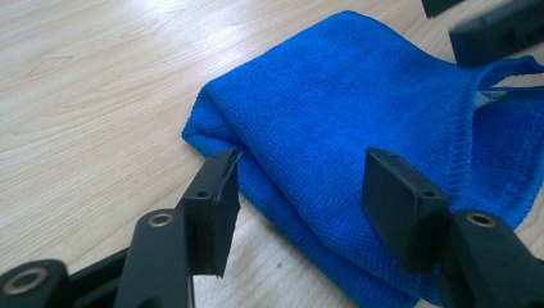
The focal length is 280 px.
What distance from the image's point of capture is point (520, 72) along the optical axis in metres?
0.161

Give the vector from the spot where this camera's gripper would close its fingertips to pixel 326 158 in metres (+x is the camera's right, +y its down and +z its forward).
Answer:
(0.014, -0.006, 0.007)

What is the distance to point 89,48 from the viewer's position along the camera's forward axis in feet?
0.717

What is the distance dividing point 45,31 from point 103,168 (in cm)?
16.4

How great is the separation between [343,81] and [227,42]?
105 mm

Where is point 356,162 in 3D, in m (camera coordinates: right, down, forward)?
(0.036, 0.004, 0.122)

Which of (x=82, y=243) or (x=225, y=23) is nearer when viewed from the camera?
(x=82, y=243)

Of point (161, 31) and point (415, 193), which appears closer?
point (415, 193)

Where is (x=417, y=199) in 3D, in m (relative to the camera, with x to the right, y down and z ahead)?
(0.036, 0.011, 0.069)

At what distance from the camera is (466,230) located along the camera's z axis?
0.202 feet

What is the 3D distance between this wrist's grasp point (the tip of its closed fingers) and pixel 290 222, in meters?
0.029

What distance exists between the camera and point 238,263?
0.128 metres

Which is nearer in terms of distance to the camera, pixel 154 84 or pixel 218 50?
pixel 154 84

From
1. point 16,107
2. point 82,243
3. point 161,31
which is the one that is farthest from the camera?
point 161,31

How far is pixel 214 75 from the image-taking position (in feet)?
0.658

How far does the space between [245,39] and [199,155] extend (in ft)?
0.380

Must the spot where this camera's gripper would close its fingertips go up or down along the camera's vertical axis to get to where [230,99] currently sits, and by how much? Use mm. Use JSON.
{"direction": "up", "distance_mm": 36}

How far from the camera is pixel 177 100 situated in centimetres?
18.6

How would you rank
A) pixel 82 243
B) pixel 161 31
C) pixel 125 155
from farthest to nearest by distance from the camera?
pixel 161 31 → pixel 125 155 → pixel 82 243

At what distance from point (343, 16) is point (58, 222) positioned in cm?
21.7

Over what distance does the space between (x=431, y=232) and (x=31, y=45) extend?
29.7 cm

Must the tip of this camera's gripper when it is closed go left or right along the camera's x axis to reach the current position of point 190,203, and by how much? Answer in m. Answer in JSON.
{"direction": "left", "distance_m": 0.030}

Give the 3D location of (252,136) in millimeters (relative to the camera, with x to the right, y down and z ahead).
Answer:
(-10, -9, 137)

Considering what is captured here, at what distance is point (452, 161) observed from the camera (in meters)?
0.103

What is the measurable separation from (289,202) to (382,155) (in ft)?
0.178

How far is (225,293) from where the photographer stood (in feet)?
0.397

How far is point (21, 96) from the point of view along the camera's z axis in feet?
0.617
